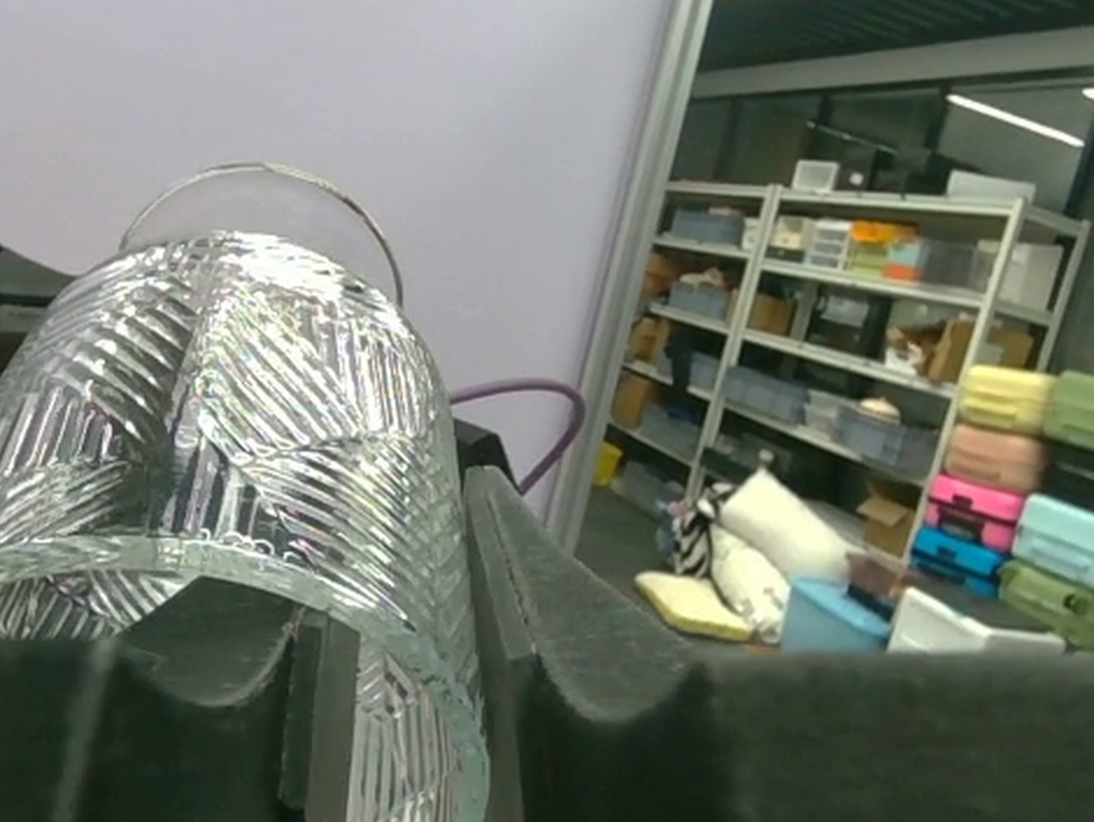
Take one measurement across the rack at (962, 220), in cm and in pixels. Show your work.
Actual size ≈ 116.9 cm
Edge pixels: (843, 459), (858, 194)
Size in pixels = √((858 − 843)² + (459 − 194)²) = 265 px
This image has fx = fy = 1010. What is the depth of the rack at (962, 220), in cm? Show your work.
Depth = focal length × actual size / size in pixels = 1010 × 116.9 / 265 = 445.5 cm
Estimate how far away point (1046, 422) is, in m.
3.506
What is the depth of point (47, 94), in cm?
72.7
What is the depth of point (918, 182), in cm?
447.8
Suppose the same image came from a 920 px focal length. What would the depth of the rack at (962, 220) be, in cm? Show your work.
Depth = focal length × actual size / size in pixels = 920 × 116.9 / 265 = 405.8 cm
